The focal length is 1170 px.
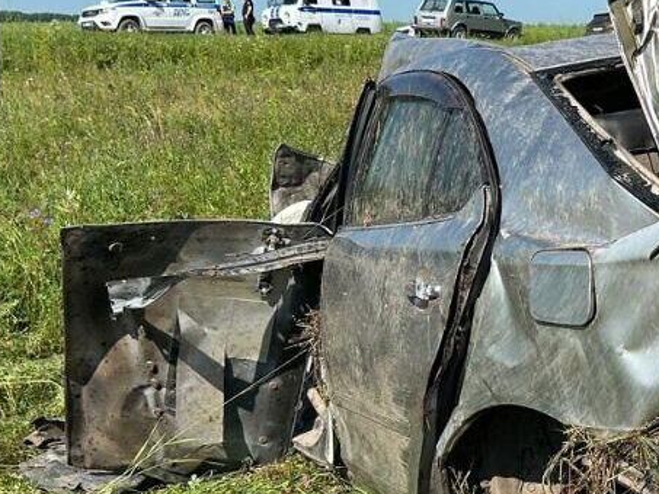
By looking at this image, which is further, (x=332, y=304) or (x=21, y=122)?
(x=21, y=122)

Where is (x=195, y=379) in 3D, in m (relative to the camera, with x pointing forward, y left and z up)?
(4.38, 0.49, -0.49)

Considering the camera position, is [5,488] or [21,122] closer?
[5,488]

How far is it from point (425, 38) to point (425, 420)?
5.49 feet

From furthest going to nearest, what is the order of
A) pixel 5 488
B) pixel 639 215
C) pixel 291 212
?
pixel 291 212 > pixel 5 488 > pixel 639 215

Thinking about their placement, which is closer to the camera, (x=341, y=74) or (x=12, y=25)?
(x=341, y=74)

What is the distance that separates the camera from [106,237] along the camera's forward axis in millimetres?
4350

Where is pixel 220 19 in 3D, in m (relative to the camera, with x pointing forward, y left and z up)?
(37.61, 3.44, 7.26)

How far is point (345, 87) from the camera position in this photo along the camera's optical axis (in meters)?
14.5

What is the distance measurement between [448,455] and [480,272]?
0.56m

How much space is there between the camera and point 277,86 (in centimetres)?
1534

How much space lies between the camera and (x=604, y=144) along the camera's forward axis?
3074 mm

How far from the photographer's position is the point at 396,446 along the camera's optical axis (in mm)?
3468

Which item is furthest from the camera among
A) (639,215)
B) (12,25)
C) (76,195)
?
(12,25)

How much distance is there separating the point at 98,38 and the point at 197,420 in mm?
20497

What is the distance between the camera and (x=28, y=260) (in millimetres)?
7046

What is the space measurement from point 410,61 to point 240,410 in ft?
4.72

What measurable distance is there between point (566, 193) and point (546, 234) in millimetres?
124

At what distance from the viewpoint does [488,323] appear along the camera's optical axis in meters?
3.04

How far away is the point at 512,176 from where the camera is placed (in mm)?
3194

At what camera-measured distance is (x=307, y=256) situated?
4105 millimetres

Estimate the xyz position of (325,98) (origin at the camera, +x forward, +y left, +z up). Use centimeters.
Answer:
(1291, 4, 164)

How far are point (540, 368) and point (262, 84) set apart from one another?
43.1 feet
